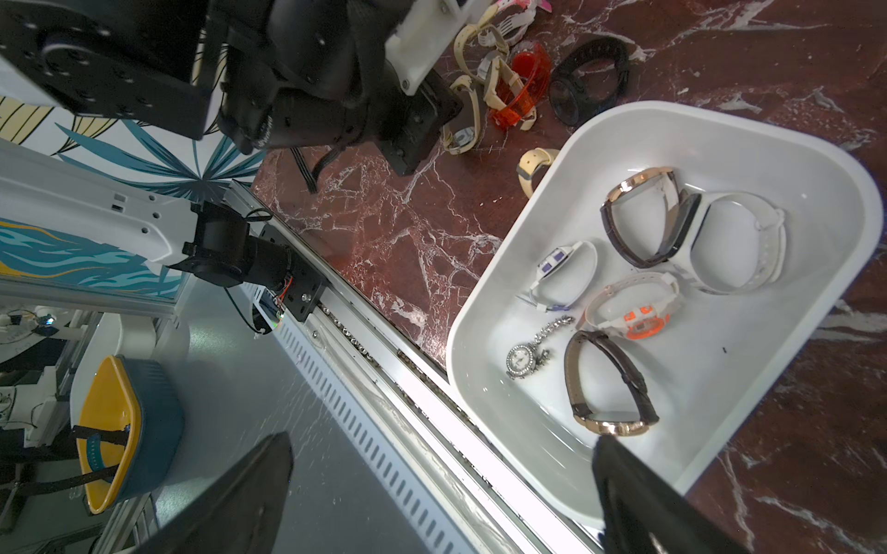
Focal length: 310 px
the 3d offset from hand to the storage box seen at (720, 124) in hand frame
[millimetres] A rough figure will do. Digits only. Count left and up and forward as positive.
Answer:
-173, 78, 147
